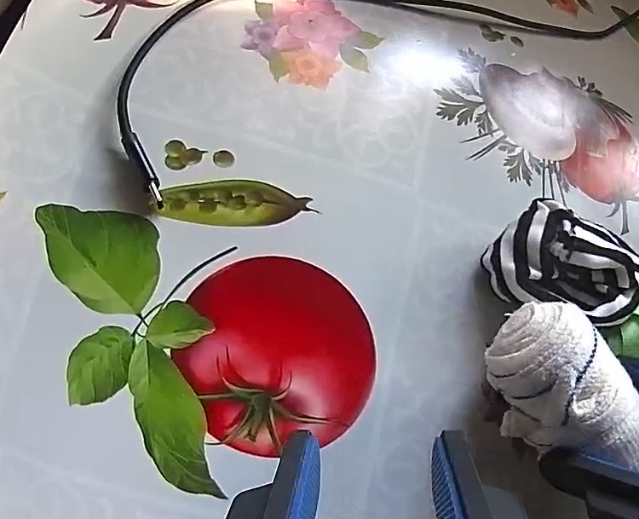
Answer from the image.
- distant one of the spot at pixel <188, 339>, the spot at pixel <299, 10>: the spot at pixel <299, 10>
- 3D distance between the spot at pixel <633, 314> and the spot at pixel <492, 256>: 0.072 m
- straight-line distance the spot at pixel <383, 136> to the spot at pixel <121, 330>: 0.123 m
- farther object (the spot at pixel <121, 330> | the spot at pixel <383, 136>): the spot at pixel <383, 136>
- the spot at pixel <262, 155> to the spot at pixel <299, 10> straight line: 0.079 m
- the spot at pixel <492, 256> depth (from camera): 0.184 m
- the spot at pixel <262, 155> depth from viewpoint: 0.192 m
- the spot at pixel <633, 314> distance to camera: 0.191 m
